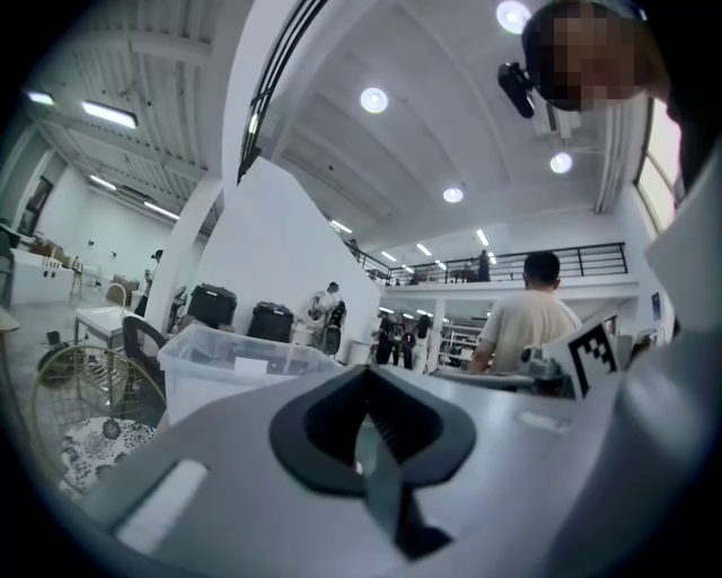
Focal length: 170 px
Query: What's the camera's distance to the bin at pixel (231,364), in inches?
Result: Estimated at 23.5 inches.
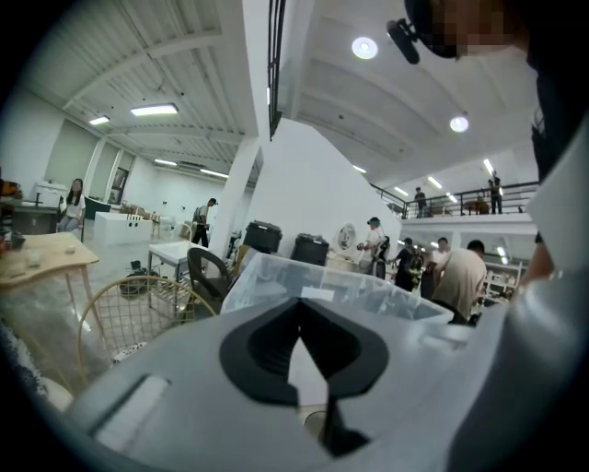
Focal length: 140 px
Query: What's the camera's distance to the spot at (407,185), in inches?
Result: Estimated at 254.0 inches.
